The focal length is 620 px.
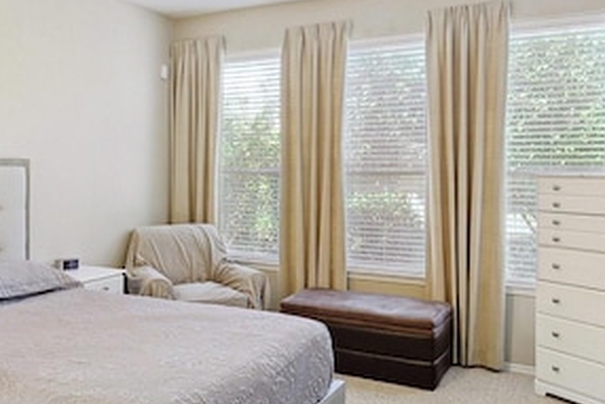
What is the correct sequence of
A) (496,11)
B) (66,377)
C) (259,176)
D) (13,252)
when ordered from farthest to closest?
(259,176) → (496,11) → (13,252) → (66,377)

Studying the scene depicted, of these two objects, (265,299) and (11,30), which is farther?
(265,299)

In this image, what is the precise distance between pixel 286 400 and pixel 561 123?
3115mm

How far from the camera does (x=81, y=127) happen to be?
4.55 meters

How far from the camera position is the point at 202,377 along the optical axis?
2183mm

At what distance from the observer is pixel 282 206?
539 centimetres

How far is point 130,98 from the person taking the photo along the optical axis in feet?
16.8

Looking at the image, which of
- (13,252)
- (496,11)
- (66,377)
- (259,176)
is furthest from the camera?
(259,176)

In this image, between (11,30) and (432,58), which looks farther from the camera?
(432,58)

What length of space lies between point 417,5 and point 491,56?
69cm

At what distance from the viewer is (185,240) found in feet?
17.0

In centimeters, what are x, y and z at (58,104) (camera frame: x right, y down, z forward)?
(-179, -72, 429)

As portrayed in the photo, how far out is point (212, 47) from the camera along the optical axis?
5539mm

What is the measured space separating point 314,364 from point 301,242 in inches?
95.0

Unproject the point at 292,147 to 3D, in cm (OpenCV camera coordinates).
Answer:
(-11, -47, 530)

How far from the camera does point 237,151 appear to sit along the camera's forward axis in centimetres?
564

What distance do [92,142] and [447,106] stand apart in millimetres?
2682

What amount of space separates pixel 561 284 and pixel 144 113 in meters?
3.36

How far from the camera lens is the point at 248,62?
5550 millimetres

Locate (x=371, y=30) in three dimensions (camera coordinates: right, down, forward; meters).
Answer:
(0.51, -1.36, 5.12)

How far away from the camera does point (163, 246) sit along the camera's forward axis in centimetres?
502

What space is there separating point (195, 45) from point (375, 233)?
90.5 inches

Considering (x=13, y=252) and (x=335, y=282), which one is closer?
(x=13, y=252)
